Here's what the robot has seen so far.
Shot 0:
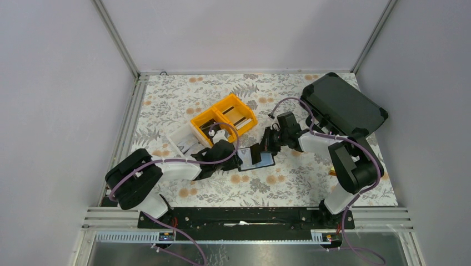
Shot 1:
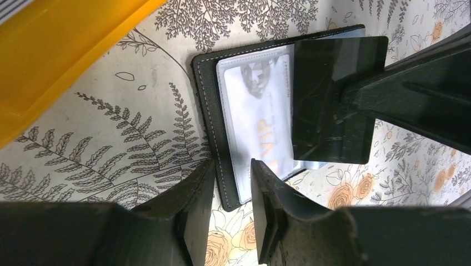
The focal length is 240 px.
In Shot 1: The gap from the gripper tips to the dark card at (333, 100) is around 8.0 cm.
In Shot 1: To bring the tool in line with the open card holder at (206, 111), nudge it left.
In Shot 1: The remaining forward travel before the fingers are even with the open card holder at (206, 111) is 1.8 cm.
